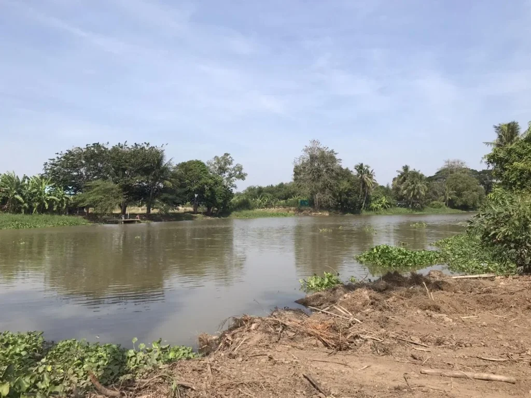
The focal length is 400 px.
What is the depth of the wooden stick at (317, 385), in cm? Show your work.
Edges: (304, 373), (327, 396)
Real size ≈ 33.3 cm
Size in the image = √((327 - 304)² + (396 - 373)²) = 33 px
Distance = focal length · real size / size in the image = 400 · 33.3 / 33 = 403.6 cm
